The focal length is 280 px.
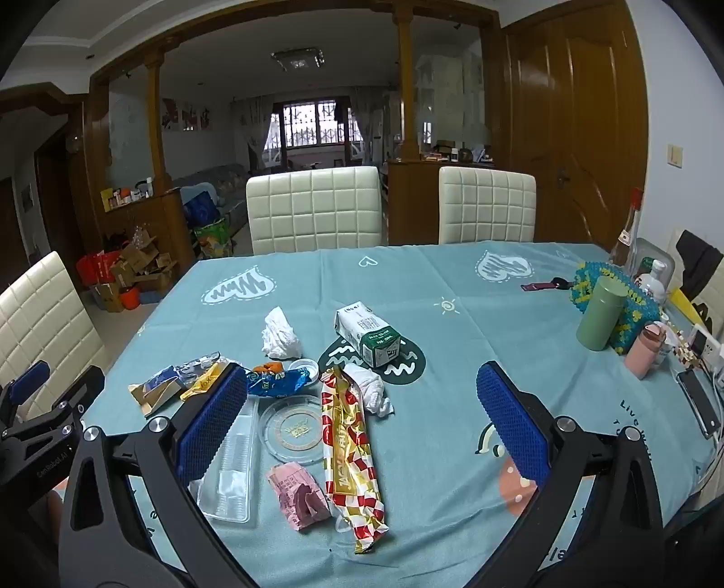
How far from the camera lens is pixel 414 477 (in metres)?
0.226

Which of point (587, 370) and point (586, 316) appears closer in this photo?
point (587, 370)

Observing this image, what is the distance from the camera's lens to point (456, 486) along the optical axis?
0.693 feet

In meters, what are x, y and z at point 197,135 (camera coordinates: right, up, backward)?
(-2.636, 2.483, -3.404)

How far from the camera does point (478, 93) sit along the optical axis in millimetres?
1813

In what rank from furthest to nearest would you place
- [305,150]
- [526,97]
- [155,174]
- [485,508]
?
1. [305,150]
2. [155,174]
3. [526,97]
4. [485,508]

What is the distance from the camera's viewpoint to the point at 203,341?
41.0 cm

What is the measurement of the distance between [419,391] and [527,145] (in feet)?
6.538

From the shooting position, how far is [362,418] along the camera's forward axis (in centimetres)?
26.3

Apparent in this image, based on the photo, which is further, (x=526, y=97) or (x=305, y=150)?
(x=305, y=150)

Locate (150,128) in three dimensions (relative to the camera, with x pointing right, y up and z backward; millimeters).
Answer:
(-1728, 1327, -1498)

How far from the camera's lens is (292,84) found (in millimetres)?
4097

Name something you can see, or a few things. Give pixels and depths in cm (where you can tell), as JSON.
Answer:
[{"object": "green canister", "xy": [602, 312]}, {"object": "green-and-white milk carton", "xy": [367, 335], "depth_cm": 36.1}, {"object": "blue foil wrapper", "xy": [278, 382], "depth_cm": 29.7}, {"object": "crumpled white tissue", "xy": [281, 335], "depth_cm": 36.7}, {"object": "crumpled pink paper", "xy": [299, 495], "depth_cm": 16.7}, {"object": "round clear lid", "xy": [294, 428]}]

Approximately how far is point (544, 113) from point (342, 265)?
5.748 ft

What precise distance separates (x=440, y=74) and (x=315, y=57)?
6.819 ft

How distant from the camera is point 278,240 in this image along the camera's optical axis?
31.50 inches

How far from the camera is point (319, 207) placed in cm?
77.7

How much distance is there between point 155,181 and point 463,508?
264.5cm
